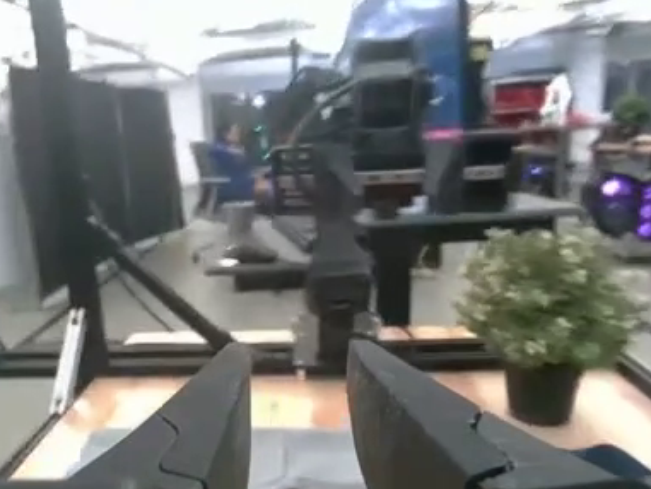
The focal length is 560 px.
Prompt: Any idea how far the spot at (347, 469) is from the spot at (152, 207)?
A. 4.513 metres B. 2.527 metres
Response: A

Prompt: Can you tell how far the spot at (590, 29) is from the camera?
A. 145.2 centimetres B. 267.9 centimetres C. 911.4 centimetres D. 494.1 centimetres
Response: D

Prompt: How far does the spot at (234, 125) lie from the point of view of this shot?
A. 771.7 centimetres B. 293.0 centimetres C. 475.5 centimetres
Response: C

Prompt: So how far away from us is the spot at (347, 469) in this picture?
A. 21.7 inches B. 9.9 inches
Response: A

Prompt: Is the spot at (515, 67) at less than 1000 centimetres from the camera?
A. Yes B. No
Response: A

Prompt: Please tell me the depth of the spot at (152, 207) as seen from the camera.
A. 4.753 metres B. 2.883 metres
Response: A

